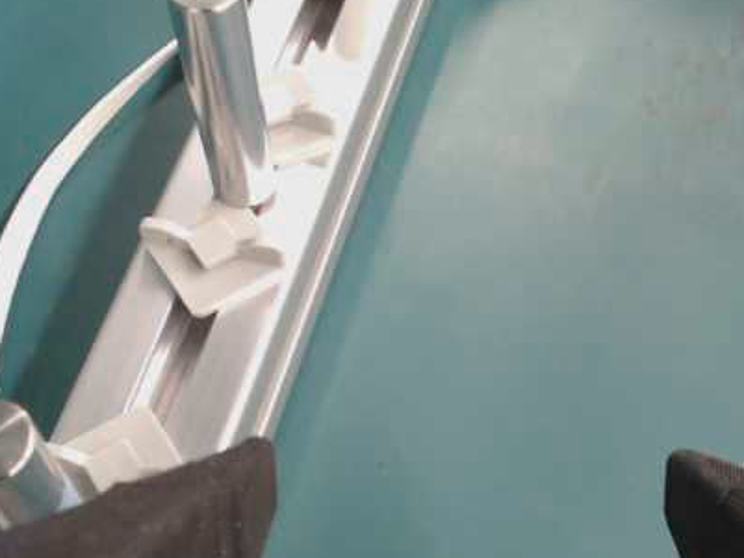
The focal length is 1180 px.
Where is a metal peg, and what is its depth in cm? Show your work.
Location: (210, 15)
Opposite edges: (192, 100), (258, 89)
Apparent span = √((258 − 192)² + (100 − 89)²) = 67 px
Actual span ≈ 1.0 cm
Depth = focal length × actual span / apparent span = 1180 × 1.0 / 67 = 17.6 cm
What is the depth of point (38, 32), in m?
0.266
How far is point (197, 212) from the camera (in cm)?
20.9
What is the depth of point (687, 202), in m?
0.254
